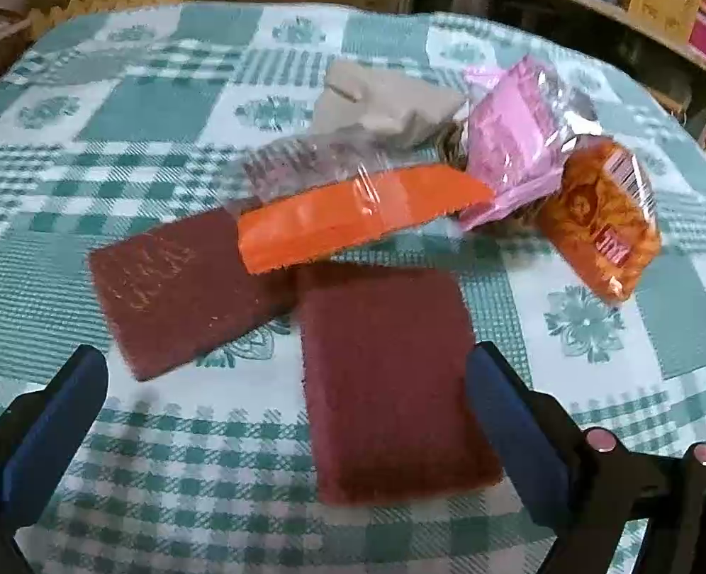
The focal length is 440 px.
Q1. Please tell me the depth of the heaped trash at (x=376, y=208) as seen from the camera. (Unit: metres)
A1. Roughly 0.13 metres from the viewpoint.

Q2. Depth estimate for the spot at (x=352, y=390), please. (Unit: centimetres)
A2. About 13 centimetres from the camera.

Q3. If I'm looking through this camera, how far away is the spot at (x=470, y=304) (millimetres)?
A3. Estimated at 181 millimetres.

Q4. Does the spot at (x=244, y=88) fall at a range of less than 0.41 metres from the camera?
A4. yes

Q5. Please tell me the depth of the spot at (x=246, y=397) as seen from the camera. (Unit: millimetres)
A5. The depth is 139 millimetres.

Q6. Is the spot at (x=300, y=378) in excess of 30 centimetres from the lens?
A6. no

